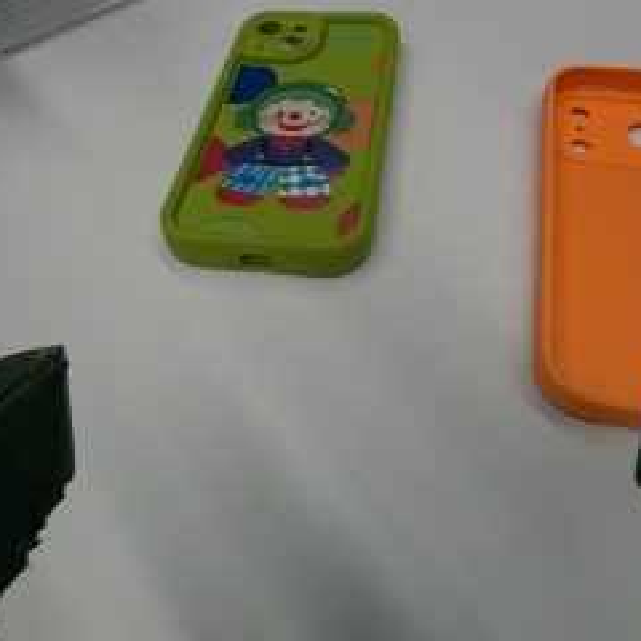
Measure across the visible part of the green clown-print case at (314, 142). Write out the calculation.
True size ≈ 7.3 cm
Edge pixels: (200, 127), (380, 152)
Size in the image = √((380 − 200)² + (152 − 127)²) = 182 px
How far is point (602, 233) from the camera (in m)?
0.198
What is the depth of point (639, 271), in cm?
18.8
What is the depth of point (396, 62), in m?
0.254
